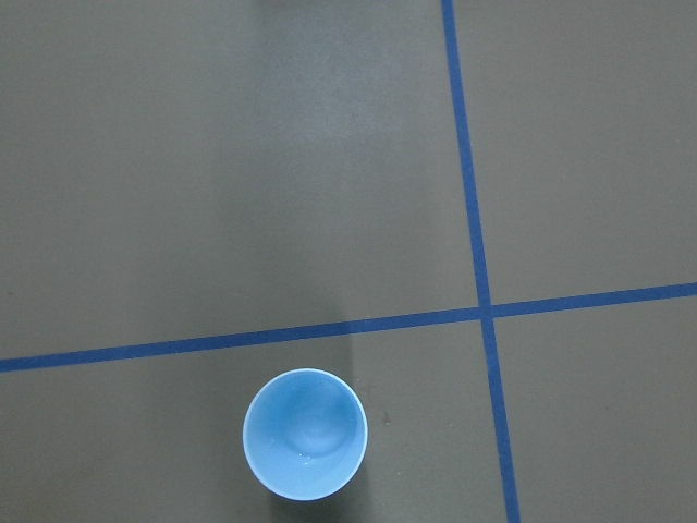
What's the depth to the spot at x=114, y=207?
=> It's about 0.415 m away.
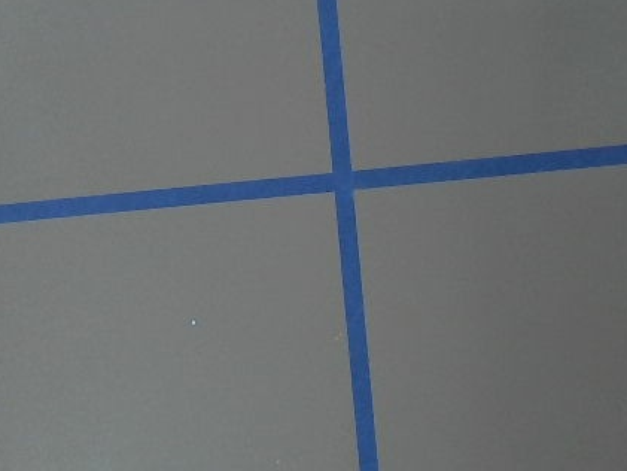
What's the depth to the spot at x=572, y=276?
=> It's about 0.363 m away.
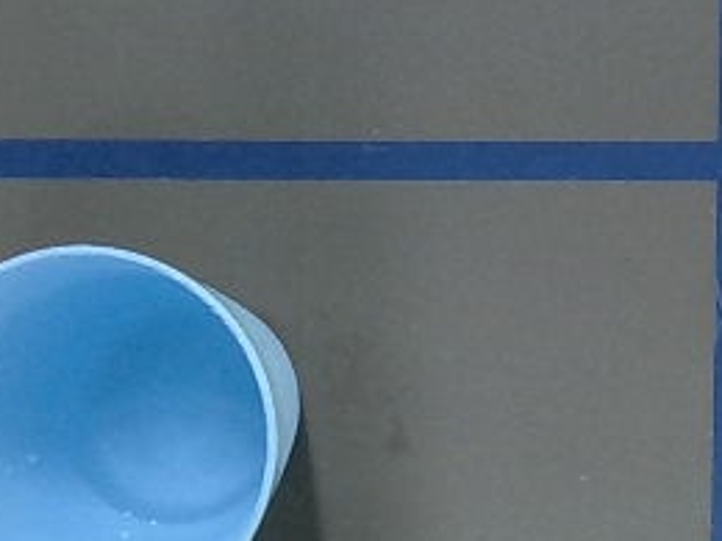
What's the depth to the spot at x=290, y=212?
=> It's about 0.337 m away.
